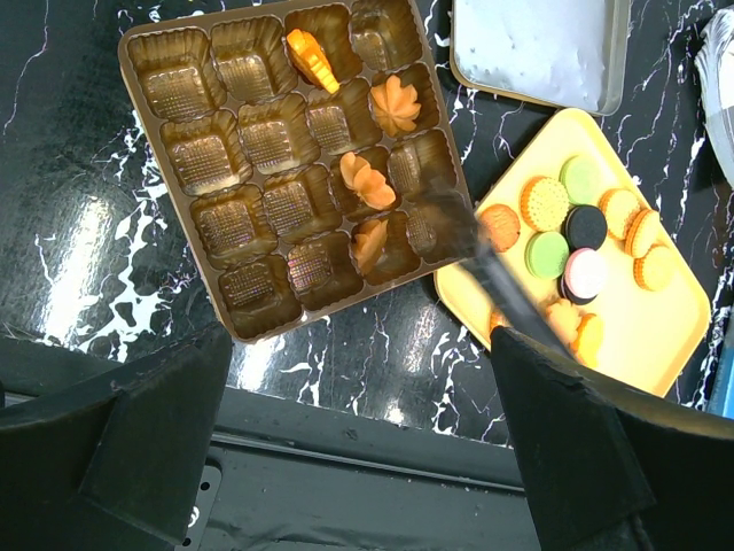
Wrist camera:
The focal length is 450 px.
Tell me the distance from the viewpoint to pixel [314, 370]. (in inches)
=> 13.3in
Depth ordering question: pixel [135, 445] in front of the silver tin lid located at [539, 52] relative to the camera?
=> yes
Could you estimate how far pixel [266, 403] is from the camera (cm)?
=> 34.3cm
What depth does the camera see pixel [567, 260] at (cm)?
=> 40.5cm
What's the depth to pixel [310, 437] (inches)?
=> 14.2in
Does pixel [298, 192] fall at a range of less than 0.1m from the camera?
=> no
